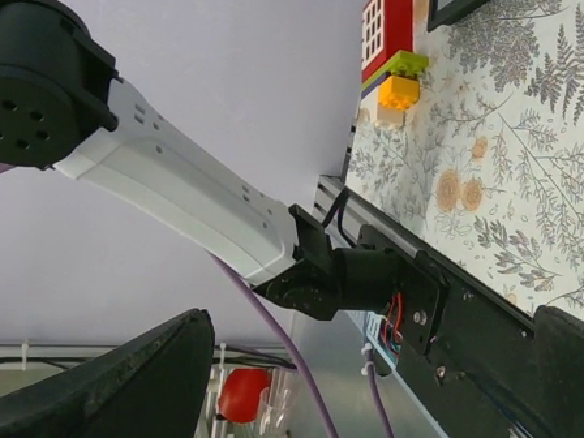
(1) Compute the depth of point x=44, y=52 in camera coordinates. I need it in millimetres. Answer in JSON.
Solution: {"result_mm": 341}
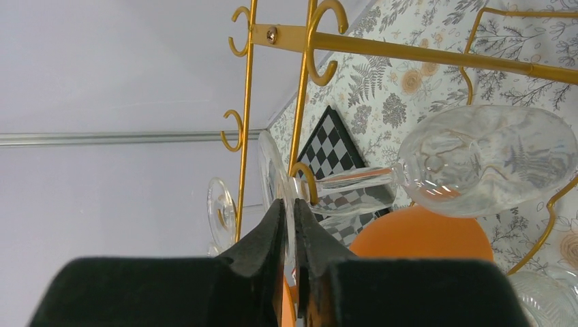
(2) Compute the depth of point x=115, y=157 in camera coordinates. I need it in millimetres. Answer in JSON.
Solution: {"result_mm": 904}
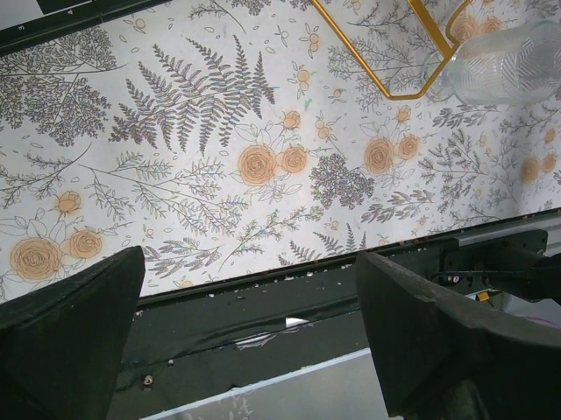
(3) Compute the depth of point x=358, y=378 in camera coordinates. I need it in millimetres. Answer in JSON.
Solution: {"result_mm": 491}
